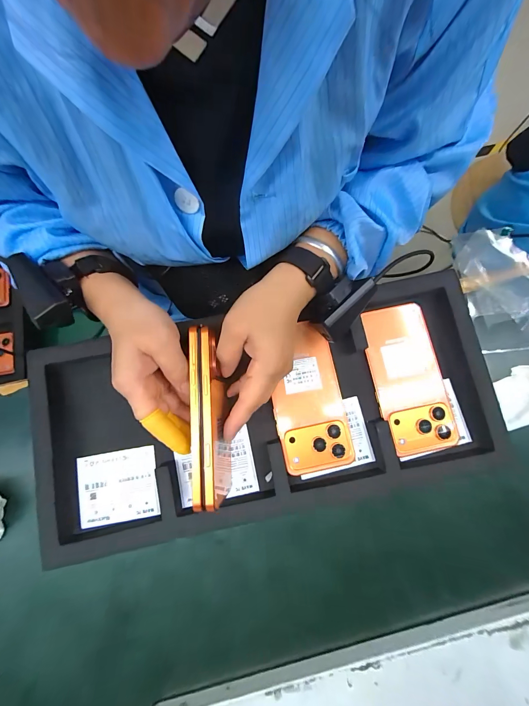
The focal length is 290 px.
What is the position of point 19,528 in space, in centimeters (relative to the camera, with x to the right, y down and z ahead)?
(-26.4, 18.9, 31.8)

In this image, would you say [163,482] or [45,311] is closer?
[45,311]

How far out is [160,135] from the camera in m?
0.186

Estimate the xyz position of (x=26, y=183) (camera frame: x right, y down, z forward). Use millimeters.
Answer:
(-196, -140, 243)

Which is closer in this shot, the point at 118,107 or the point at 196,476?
the point at 118,107

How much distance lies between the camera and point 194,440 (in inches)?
9.92

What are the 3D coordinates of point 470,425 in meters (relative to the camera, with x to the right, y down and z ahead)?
(0.228, 0.080, 0.325)

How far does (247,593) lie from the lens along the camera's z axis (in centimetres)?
32.1

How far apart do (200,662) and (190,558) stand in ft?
0.317

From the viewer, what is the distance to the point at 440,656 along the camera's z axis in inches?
11.26

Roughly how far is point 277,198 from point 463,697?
49.1cm

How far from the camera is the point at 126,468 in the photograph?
1.043 feet

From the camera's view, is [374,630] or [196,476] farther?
[374,630]

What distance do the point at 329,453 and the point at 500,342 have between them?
0.250 meters

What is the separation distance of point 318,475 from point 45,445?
286 mm

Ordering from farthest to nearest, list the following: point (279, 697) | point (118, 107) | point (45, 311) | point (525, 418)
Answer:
point (525, 418) → point (279, 697) → point (45, 311) → point (118, 107)

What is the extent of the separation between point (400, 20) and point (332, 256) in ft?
0.505

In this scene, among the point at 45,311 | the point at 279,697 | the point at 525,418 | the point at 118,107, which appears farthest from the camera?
the point at 525,418

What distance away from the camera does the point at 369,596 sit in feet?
1.013

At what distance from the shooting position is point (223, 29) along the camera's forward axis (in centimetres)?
16.5

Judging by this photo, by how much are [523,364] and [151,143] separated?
1.424 ft

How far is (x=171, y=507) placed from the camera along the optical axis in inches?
11.54

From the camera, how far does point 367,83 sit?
0.186m
